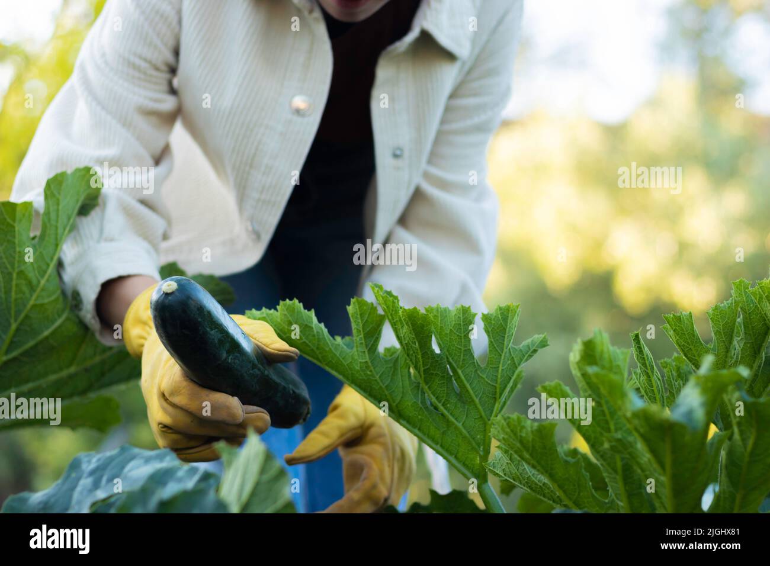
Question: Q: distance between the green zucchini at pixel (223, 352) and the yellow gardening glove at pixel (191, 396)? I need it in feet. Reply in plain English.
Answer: That's roughly 0.3 ft.

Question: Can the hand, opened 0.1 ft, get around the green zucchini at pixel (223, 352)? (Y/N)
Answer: N

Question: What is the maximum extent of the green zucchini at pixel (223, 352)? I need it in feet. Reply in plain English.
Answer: I make the green zucchini at pixel (223, 352) about 0.6 ft.

